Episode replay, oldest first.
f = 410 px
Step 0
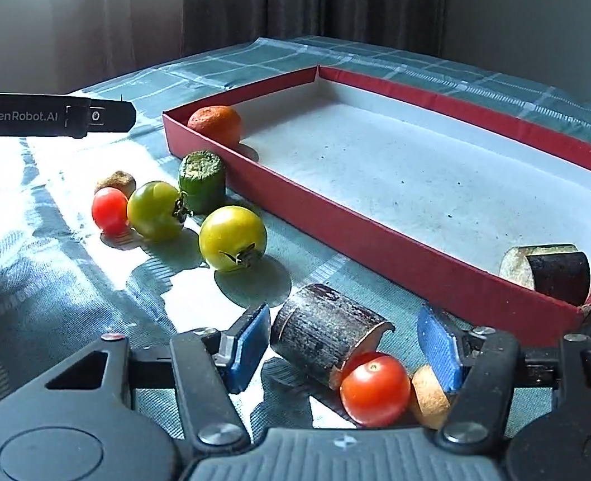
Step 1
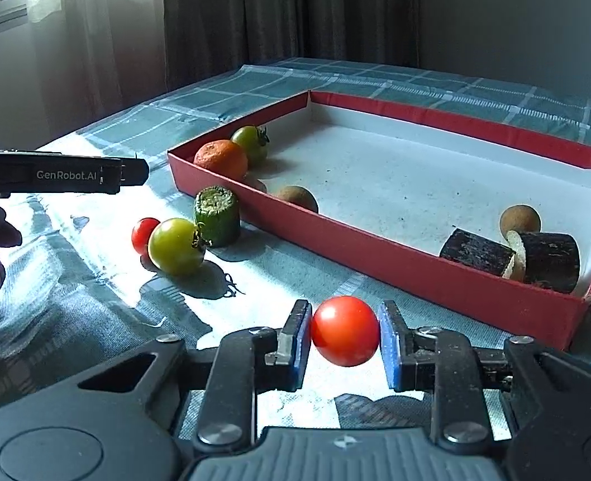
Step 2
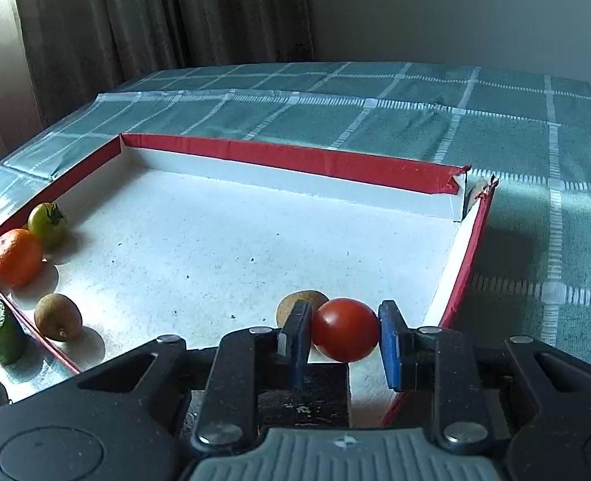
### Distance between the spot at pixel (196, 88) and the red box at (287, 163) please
In the real scene, the spot at pixel (196, 88) and the red box at (287, 163) are separated by 14 inches, point to point.

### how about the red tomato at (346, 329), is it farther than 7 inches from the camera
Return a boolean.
False

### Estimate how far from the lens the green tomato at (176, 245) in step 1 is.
Seen from the camera, the green tomato at (176, 245) in step 1 lies at a depth of 9 inches.

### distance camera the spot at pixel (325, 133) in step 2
The z-distance from the camera to the spot at pixel (325, 133) in step 2 is 15 inches.

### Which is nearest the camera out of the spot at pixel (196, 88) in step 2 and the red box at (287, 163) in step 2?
From the camera's viewpoint, the closer of the spot at pixel (196, 88) in step 2 and the red box at (287, 163) in step 2 is the red box at (287, 163) in step 2.

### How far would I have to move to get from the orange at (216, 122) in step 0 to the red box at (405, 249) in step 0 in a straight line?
The orange at (216, 122) in step 0 and the red box at (405, 249) in step 0 sit about 7 inches from each other.

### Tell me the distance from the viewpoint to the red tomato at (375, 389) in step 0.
The red tomato at (375, 389) in step 0 is at a depth of 5 inches.

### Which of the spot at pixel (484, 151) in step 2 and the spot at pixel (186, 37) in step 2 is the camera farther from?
Between the spot at pixel (484, 151) in step 2 and the spot at pixel (186, 37) in step 2, the more distant from the lens is the spot at pixel (186, 37) in step 2.

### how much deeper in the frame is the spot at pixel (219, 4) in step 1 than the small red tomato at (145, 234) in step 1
The front-to-back separation from the small red tomato at (145, 234) in step 1 back to the spot at pixel (219, 4) in step 1 is 26 inches.

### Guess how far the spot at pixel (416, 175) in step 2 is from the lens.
The spot at pixel (416, 175) in step 2 has a depth from the camera of 9 inches.

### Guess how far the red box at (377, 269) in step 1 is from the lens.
Along the camera's viewing axis, the red box at (377, 269) in step 1 is 9 inches out.

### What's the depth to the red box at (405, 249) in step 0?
The camera sees the red box at (405, 249) in step 0 at a depth of 7 inches.

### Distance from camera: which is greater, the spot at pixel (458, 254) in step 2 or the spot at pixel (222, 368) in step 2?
Out of the spot at pixel (458, 254) in step 2 and the spot at pixel (222, 368) in step 2, the one further from the camera is the spot at pixel (458, 254) in step 2.

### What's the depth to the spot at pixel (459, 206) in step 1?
The spot at pixel (459, 206) in step 1 sits 11 inches from the camera.

